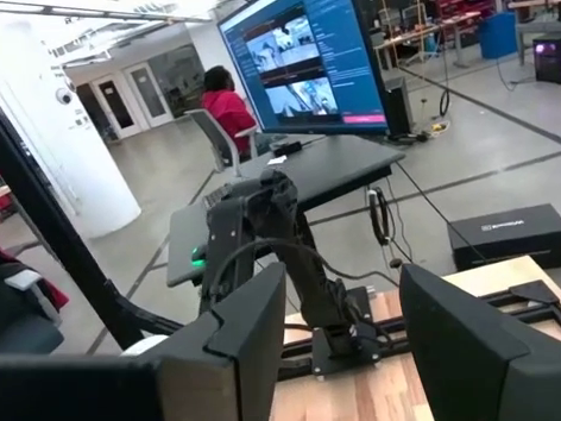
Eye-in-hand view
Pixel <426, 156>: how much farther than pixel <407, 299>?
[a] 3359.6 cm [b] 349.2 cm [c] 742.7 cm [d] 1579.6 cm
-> [b]
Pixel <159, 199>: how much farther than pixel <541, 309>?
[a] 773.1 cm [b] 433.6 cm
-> [b]
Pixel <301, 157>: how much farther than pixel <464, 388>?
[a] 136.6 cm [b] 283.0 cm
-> [a]
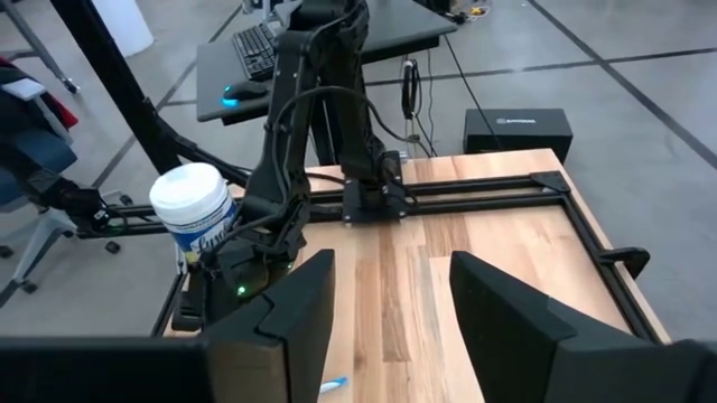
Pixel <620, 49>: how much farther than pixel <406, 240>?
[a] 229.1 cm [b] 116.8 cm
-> [a]
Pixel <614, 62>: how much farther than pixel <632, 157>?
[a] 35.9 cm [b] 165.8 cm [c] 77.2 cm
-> [c]
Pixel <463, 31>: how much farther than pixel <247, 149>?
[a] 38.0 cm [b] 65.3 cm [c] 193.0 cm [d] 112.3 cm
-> [d]
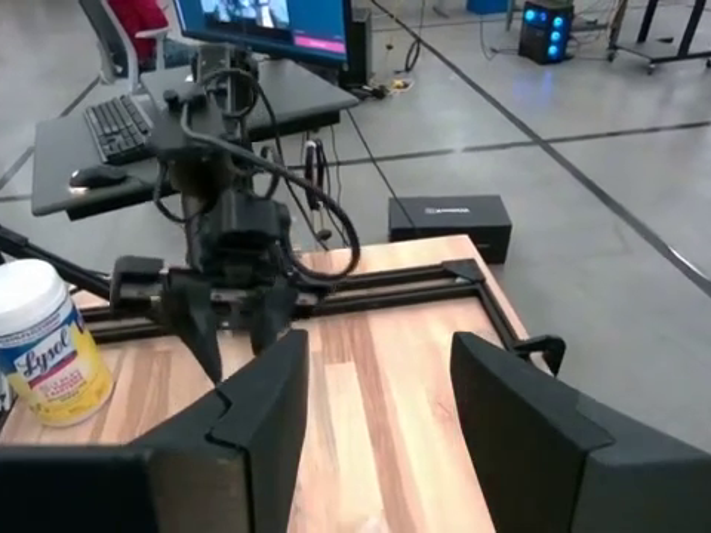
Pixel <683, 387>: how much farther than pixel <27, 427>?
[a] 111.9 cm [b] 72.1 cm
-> [a]
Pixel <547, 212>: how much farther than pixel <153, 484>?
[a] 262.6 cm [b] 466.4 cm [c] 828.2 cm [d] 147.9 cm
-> [a]
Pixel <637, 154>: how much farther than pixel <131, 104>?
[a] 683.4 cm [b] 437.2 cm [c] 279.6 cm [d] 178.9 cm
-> [d]
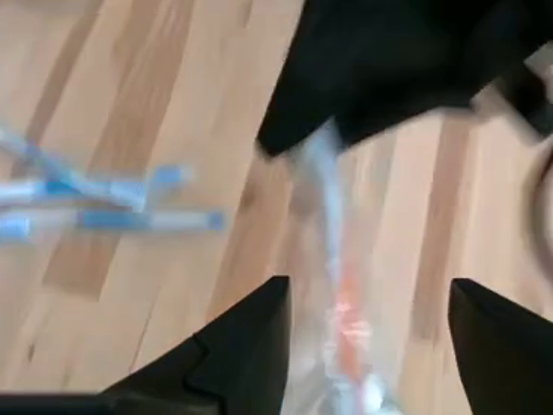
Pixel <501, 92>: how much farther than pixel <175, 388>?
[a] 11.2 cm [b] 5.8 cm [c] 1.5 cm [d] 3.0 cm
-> [a]
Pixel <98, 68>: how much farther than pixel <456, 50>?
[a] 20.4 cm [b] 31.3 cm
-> [b]
